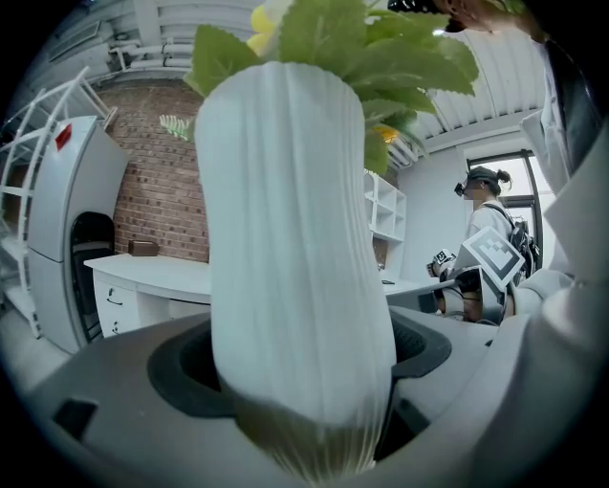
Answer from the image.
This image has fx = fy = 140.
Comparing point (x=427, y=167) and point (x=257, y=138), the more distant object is point (x=427, y=167).
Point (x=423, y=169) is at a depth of 65.1 inches.
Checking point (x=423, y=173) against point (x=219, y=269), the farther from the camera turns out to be point (x=423, y=173).
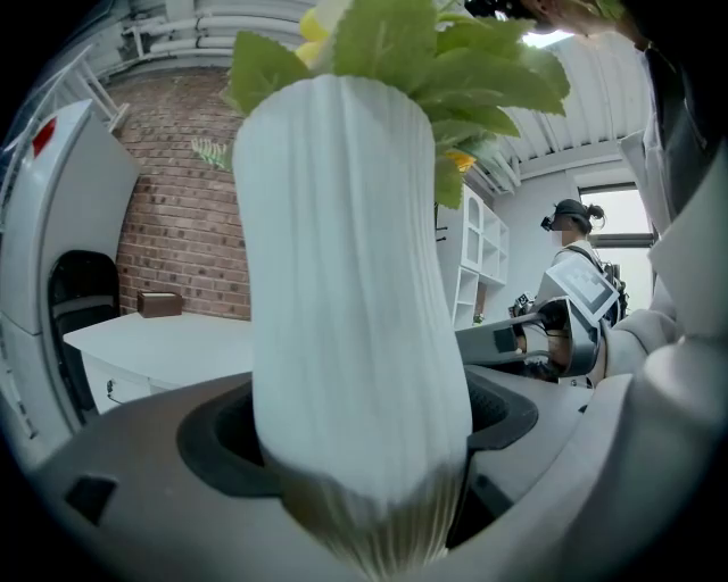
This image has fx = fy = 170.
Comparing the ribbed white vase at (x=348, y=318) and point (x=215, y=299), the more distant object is point (x=215, y=299).
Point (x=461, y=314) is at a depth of 50.7 inches.
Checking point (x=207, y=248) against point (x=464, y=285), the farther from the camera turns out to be point (x=464, y=285).
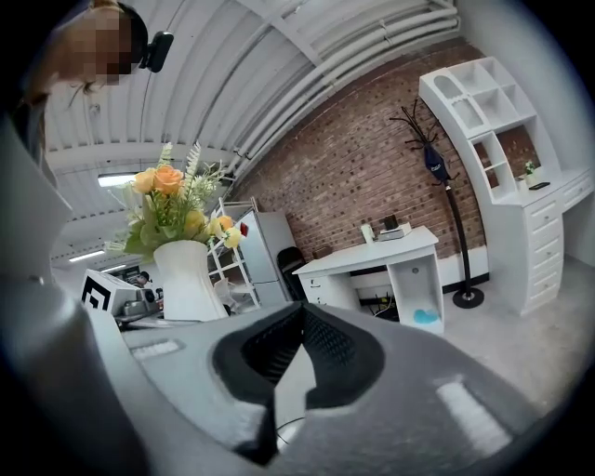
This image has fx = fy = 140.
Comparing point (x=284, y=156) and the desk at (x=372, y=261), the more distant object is point (x=284, y=156).
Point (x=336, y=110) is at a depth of 52.8 inches.
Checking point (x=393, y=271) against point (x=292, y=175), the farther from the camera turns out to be point (x=292, y=175).
